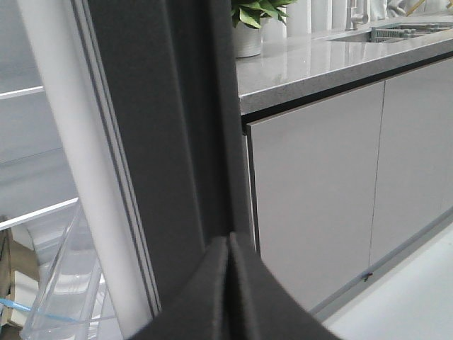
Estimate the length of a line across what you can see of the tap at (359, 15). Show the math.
Real size ≈ 8.3 cm
Edges: (347, 15), (367, 15)
Size in the image = 367 - 347 = 20 px
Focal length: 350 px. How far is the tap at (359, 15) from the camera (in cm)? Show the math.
Distance from the camera = focal length × real size / size in the image = 350 × 8.3 / 20 = 145.3 cm
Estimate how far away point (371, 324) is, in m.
1.106
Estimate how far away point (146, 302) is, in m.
0.191
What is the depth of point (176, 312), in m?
0.071
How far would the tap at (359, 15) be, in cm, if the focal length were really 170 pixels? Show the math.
Distance from the camera = focal length × real size / size in the image = 170 × 8.3 / 20 = 70.6 cm
